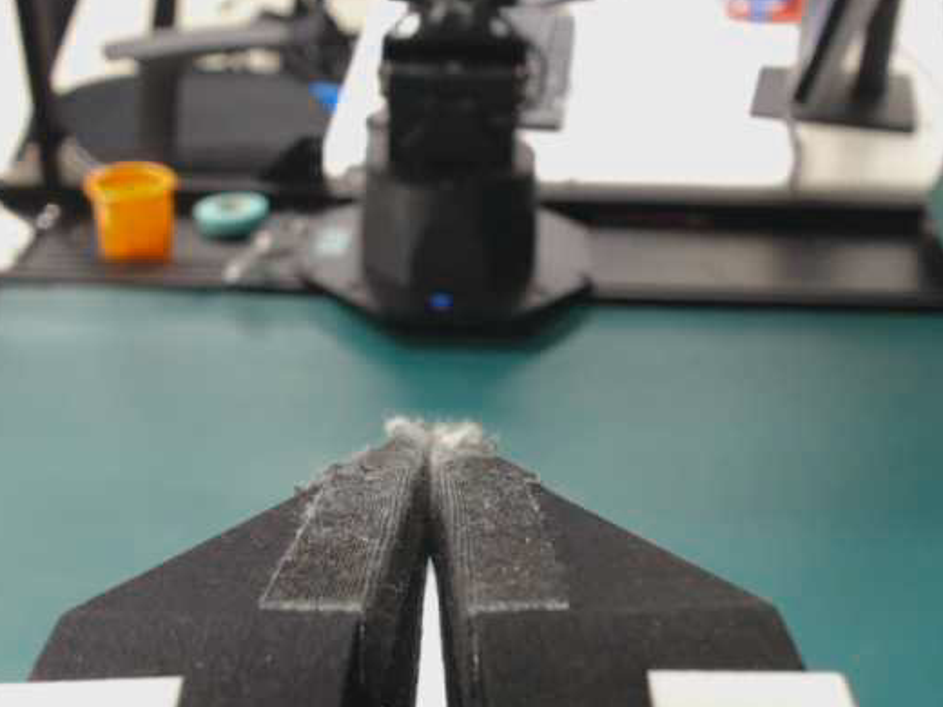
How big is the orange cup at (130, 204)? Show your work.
True span ≈ 8.0 cm
Edges: (130, 162), (130, 260)
Span in pixels = 260 - 162 = 98 px
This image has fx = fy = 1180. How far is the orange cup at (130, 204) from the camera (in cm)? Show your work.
Distance = focal length × true span / span in pixels = 1180 × 8.0 / 98 = 96.3 cm
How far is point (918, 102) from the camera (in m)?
1.293
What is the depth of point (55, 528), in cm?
62.4
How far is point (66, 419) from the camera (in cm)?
72.0
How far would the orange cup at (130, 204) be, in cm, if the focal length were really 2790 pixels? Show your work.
Distance = focal length × true span / span in pixels = 2790 × 8.0 / 98 = 227.8 cm
